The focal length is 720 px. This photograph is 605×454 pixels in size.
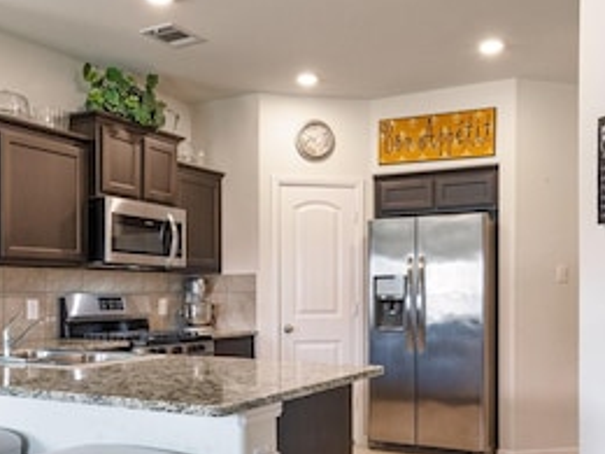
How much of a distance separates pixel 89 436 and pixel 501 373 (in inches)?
134

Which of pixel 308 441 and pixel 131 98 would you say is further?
pixel 131 98

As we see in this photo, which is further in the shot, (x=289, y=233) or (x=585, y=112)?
(x=289, y=233)

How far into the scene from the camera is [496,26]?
4.01 m

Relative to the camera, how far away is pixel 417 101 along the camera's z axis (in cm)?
536

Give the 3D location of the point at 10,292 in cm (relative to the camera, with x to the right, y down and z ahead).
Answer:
(-165, 38, 401)

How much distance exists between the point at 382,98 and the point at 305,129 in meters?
0.61

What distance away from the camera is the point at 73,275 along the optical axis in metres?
4.45

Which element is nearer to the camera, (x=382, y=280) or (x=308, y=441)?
(x=308, y=441)

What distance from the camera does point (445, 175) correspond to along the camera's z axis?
17.0 ft

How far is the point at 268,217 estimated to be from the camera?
5.29 meters

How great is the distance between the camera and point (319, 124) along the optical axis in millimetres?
5452

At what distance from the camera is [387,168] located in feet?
17.8

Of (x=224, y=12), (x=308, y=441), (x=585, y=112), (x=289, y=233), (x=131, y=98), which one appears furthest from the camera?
(x=289, y=233)

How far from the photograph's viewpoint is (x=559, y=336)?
4960 millimetres

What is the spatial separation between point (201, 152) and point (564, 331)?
2917mm

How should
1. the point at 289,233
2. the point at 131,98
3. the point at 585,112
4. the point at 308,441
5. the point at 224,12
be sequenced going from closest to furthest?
the point at 308,441 → the point at 585,112 → the point at 224,12 → the point at 131,98 → the point at 289,233

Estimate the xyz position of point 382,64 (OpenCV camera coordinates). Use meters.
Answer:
(0.50, -1.01, 4.66)

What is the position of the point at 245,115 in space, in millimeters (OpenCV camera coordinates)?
(-423, -805, 5405)

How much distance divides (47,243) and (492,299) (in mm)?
2854

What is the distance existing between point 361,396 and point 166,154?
7.51 ft

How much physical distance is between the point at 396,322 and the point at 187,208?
167 centimetres

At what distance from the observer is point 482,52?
174 inches
